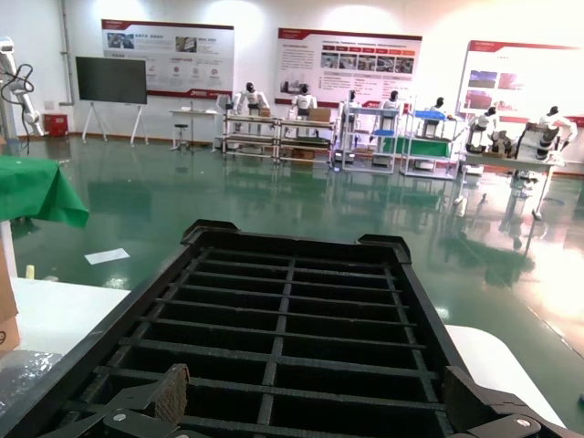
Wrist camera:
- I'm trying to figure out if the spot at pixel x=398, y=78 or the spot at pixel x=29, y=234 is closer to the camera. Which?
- The spot at pixel x=29, y=234
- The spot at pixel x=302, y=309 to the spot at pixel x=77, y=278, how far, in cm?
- 216 centimetres
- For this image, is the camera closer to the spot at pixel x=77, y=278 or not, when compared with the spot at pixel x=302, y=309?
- No
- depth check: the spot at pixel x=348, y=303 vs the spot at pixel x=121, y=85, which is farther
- The spot at pixel x=121, y=85
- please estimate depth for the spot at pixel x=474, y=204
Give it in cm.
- 471 centimetres
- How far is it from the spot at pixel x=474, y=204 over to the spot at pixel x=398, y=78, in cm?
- 271 centimetres
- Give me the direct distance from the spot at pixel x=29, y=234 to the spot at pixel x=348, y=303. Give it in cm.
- 312 centimetres
